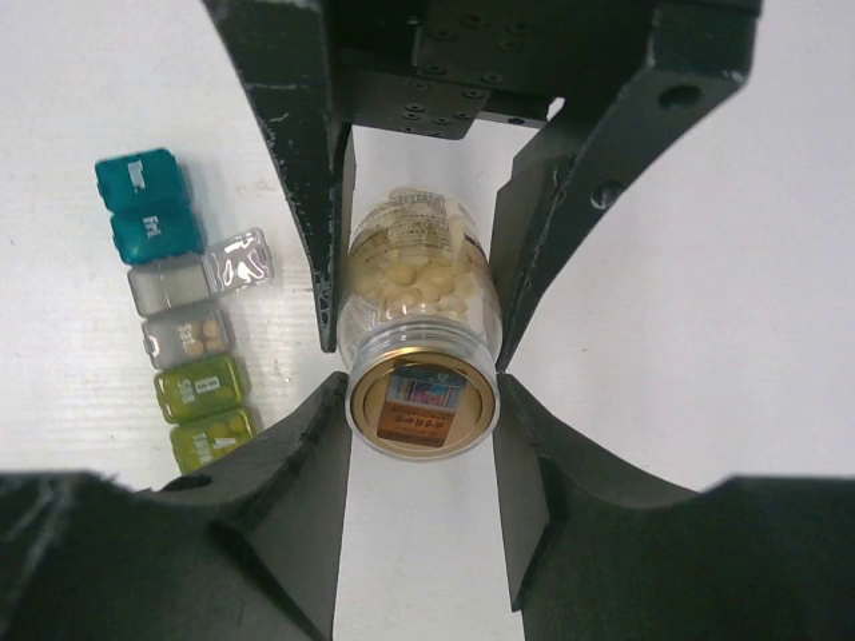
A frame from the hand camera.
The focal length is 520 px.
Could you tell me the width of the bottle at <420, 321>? 4.8 centimetres
